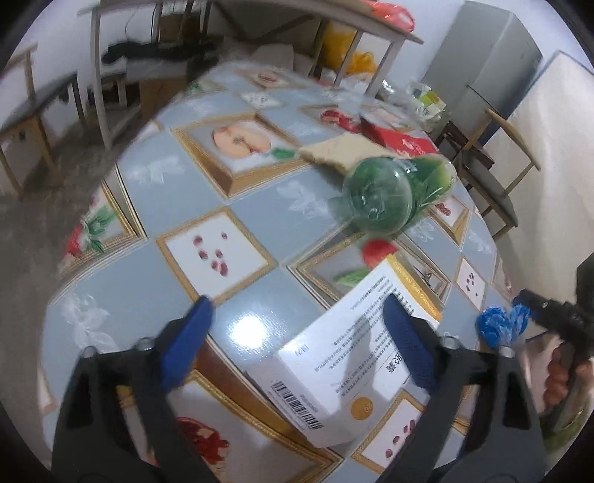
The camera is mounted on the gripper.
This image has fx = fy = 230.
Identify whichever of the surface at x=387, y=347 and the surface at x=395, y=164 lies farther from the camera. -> The surface at x=395, y=164 is the more distant one.
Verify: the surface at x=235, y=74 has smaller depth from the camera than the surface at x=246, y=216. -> No
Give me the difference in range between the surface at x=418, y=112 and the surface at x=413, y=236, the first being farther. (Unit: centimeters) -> Depth difference is 94.9 centimeters.
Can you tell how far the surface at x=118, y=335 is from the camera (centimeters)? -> 10.1 centimeters or so.
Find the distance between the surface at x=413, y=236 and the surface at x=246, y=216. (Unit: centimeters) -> That's roughly 17.9 centimeters.
